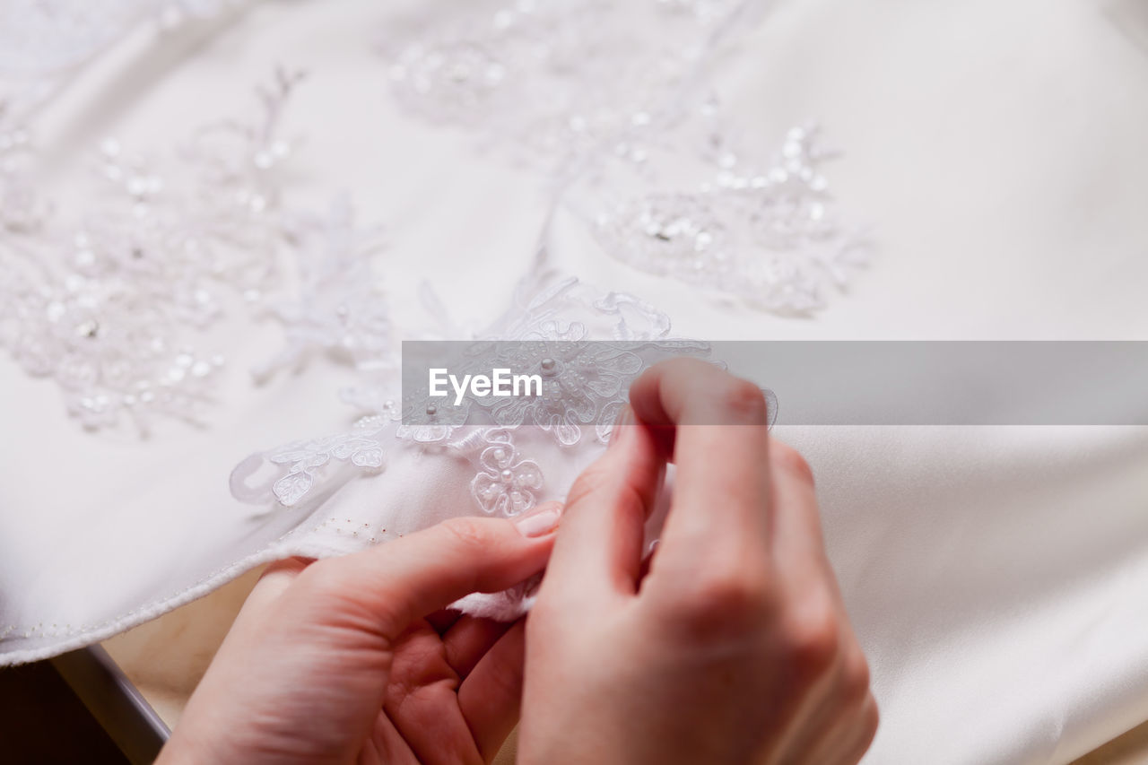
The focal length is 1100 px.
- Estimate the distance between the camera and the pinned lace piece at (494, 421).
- 11.9 inches.
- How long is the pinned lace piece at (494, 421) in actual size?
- 5.3 inches.
